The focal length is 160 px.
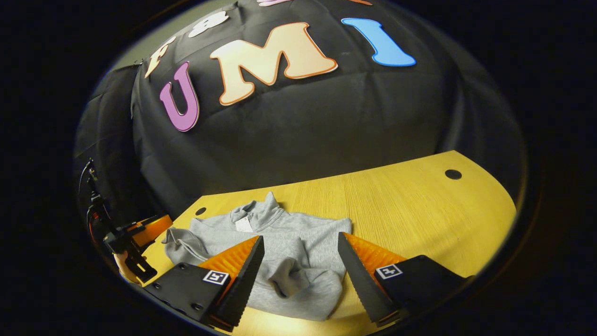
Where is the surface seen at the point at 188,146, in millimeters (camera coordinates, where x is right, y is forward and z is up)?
(-467, 510, 108)

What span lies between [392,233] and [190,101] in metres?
0.740

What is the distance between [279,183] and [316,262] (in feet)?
1.182

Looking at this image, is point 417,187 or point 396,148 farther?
point 396,148

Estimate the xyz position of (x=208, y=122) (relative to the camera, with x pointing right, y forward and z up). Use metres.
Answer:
(-0.326, 0.453, 0.190)

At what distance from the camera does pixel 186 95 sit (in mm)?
397

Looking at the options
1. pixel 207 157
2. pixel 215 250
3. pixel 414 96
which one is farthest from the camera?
pixel 207 157

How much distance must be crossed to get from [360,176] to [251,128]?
0.374 metres

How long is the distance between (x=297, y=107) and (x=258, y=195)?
1.152ft

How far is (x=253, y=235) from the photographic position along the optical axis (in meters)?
0.296

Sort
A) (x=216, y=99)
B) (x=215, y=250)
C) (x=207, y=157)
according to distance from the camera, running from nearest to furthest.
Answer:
(x=215, y=250) → (x=216, y=99) → (x=207, y=157)

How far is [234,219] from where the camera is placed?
0.376m

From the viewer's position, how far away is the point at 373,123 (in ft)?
1.269

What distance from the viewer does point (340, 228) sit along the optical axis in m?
0.245

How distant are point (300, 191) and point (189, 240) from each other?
0.365 m

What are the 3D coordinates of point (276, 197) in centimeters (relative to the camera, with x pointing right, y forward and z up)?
(-6.9, 46.2, -10.4)

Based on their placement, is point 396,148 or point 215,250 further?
point 396,148

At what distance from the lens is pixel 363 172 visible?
43.7 cm

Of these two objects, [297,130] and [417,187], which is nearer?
[417,187]

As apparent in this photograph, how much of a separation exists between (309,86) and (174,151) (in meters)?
0.666

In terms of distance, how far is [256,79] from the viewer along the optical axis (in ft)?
1.232

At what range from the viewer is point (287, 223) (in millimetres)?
318

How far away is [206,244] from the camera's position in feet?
0.973
